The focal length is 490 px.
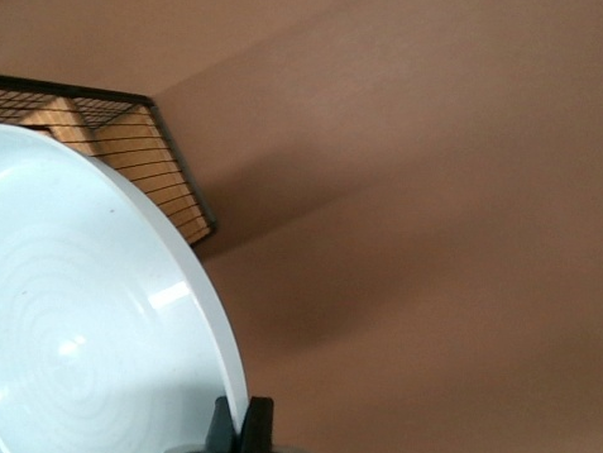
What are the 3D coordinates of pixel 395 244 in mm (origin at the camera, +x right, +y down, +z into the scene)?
(96, 19, 510)

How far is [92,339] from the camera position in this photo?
0.185 metres

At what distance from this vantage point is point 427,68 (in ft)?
1.551

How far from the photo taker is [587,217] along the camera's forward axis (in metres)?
0.477

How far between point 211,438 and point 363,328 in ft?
1.373

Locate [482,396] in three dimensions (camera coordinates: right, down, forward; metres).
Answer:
(0.196, 0.185, 0.529)

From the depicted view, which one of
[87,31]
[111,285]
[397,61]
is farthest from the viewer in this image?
[87,31]

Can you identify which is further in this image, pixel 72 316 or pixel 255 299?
pixel 255 299

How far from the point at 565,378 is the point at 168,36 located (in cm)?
54.2

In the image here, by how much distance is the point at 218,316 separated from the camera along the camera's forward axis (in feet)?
0.475

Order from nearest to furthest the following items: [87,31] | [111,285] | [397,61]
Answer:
[111,285], [397,61], [87,31]

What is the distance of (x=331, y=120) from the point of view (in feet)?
1.625

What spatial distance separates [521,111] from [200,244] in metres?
0.350

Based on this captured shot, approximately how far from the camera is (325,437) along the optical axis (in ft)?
1.859

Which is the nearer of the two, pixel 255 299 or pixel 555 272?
pixel 555 272

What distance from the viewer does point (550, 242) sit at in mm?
487

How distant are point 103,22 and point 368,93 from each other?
0.284 meters

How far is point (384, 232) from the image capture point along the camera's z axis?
0.509 m

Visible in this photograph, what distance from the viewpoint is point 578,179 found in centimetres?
47.2

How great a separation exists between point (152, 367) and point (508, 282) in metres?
0.418

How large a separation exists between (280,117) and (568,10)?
0.274m

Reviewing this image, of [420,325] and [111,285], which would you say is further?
[420,325]

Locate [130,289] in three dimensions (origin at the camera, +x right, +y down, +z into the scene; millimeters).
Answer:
(-62, 23, 173)
